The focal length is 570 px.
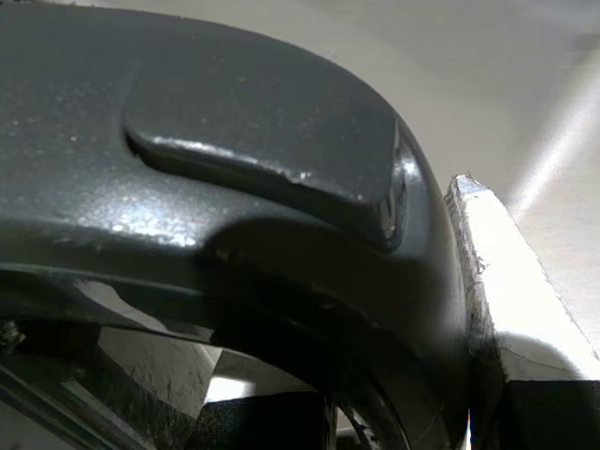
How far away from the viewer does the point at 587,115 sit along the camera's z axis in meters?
0.520

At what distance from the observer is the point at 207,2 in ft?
1.916

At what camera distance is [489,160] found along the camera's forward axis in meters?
0.479

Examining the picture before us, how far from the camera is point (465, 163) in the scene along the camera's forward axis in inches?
18.40

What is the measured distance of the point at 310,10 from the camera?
23.44 inches

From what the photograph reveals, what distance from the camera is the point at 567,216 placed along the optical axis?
1.486 ft

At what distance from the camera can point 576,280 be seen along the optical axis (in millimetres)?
420

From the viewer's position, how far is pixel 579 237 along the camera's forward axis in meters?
0.442
